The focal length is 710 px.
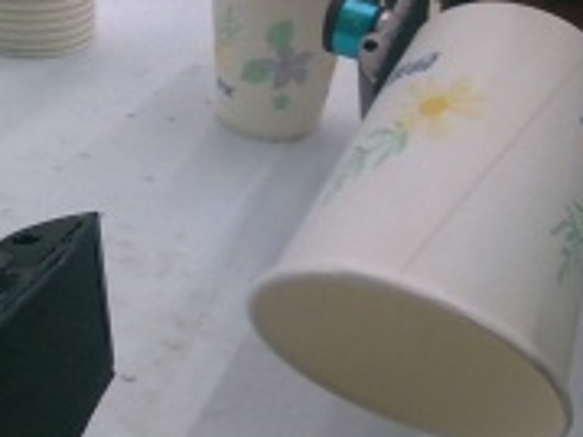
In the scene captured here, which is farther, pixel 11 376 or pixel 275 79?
pixel 275 79

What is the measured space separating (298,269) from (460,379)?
0.035 meters

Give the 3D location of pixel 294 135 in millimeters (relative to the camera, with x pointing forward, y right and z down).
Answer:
(348, 2, -40)

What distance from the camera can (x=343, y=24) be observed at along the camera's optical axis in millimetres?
186

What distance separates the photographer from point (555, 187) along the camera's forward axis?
134 mm

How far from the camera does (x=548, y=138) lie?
138 millimetres

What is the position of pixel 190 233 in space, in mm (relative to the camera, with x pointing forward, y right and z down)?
(279, -39, 6)

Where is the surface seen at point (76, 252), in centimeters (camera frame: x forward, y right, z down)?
(9.6, -2.9, 0.5)

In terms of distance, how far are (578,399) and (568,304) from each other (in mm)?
122

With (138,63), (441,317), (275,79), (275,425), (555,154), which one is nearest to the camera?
(441,317)

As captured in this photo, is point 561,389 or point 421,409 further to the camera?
point 421,409

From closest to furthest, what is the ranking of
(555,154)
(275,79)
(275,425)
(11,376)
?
(11,376) < (555,154) < (275,425) < (275,79)

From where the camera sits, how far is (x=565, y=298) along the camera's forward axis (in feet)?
0.411

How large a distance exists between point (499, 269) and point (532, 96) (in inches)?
1.70

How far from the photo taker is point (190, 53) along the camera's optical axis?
1.377ft

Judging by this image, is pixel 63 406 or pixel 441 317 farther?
pixel 441 317

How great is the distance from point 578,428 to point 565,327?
0.384 ft

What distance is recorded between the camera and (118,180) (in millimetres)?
302

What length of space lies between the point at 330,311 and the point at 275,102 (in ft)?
0.712

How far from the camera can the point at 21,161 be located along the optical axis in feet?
1.002

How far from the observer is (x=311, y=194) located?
0.313m

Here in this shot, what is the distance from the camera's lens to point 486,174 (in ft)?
0.425
